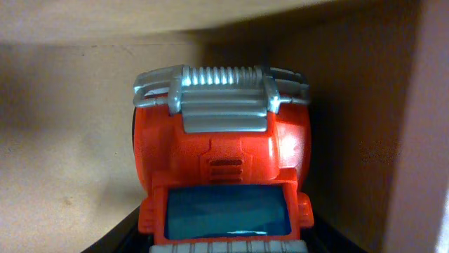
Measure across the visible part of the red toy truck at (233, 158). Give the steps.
True span ≈ 5.4 cm
Edges: (135, 160), (309, 157)
Span in the image = sqrt((309 - 135)^2 + (160 - 157)^2) = 174 px
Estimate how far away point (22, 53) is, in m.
0.119
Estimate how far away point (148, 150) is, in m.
0.066
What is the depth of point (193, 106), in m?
0.065
